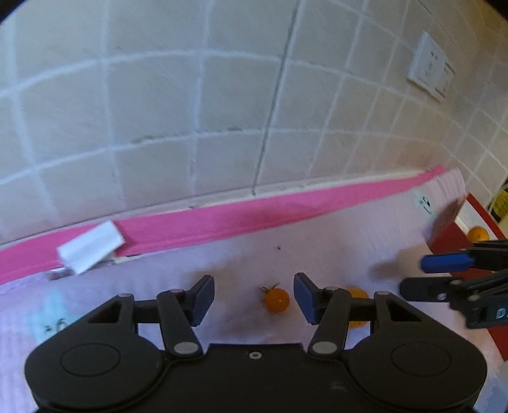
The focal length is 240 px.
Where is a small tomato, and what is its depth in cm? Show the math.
Pixel: (277, 299)
Endpoints: (272, 285), (279, 313)
Size in pixels = √((279 - 272)² + (313 - 285)²) = 29 px
True size ≈ 2.5 cm
Distance = focal length × true size / size in pixels = 240 × 2.5 / 29 = 20.7 cm
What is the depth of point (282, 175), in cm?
27.6
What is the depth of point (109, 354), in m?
0.049
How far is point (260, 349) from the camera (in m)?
0.061
